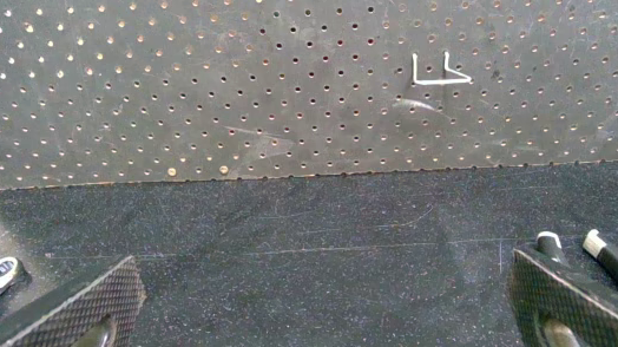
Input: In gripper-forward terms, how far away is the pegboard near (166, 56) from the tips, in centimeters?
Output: around 25cm
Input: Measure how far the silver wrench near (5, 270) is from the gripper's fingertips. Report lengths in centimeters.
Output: around 32cm
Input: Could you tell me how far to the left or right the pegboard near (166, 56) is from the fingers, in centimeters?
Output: left 14cm
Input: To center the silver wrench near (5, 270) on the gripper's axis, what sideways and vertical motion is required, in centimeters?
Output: left 25cm, then down 15cm
